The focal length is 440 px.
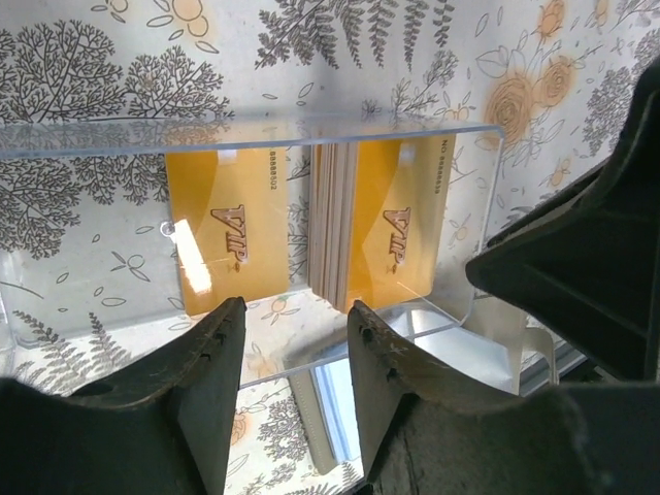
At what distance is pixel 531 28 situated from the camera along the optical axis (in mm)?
259

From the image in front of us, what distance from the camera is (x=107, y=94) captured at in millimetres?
161

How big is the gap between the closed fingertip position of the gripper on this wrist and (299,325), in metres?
0.104

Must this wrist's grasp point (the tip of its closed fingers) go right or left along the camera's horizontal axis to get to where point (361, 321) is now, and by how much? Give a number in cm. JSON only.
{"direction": "right", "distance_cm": 2.1}

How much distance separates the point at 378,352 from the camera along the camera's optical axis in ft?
0.318

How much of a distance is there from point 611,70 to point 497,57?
112mm

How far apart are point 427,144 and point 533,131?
13.2 cm

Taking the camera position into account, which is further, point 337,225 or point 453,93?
point 453,93

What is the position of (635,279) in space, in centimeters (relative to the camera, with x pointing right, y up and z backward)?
(9.2, -1.0, -14.0)

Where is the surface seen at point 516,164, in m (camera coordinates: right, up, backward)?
(0.120, 0.054, -0.296)

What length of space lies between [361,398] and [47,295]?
14.2 cm

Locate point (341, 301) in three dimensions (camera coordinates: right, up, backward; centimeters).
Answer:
(0.5, -2.5, -21.0)

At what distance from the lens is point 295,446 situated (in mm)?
284

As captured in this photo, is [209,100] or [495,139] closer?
[209,100]

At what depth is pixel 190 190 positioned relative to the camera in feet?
0.608

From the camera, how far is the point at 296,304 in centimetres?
24.3

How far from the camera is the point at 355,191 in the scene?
18.8cm

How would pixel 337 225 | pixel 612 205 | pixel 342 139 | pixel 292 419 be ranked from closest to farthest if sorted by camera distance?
pixel 612 205
pixel 342 139
pixel 337 225
pixel 292 419

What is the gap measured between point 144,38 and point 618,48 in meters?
0.303

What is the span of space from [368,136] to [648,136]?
92 mm

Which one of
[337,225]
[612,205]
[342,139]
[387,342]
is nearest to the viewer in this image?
[387,342]

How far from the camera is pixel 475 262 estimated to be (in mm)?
189

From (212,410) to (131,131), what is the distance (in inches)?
4.51

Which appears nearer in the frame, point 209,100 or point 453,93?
point 209,100

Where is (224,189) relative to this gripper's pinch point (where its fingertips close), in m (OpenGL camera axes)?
(-0.035, 0.046, -0.045)

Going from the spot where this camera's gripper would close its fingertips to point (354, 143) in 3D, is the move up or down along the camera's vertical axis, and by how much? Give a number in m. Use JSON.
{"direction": "up", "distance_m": 0.062}

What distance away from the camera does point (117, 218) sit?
0.584ft
